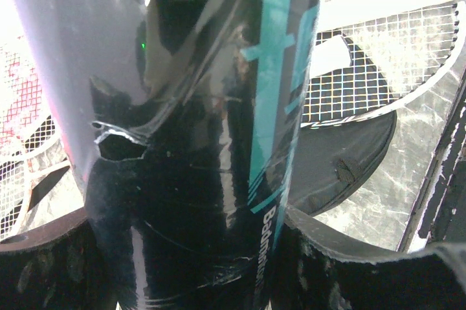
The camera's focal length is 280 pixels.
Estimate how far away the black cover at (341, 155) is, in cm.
26.0
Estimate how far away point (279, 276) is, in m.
0.098
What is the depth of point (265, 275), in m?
0.091
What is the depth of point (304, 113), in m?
0.276
